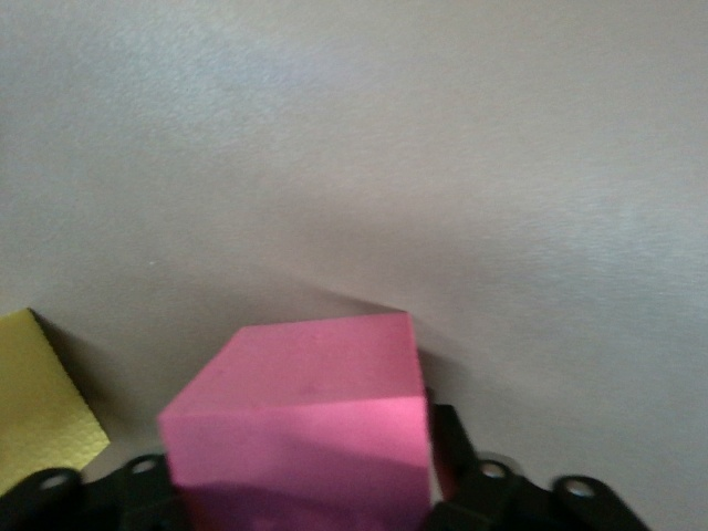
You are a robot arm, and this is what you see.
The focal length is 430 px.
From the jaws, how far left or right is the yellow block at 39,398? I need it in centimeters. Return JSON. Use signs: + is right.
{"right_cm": -10.0}
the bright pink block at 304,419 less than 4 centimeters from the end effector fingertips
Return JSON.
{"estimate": false}
